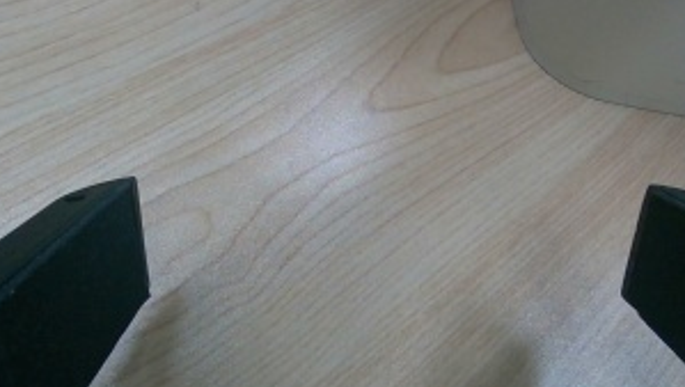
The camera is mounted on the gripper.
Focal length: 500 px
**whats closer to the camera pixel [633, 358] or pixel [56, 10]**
Pixel [633, 358]

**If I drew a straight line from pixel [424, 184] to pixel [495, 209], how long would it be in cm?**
1.9 cm

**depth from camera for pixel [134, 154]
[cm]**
12.0 cm

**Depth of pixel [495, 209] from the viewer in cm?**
12.7 cm

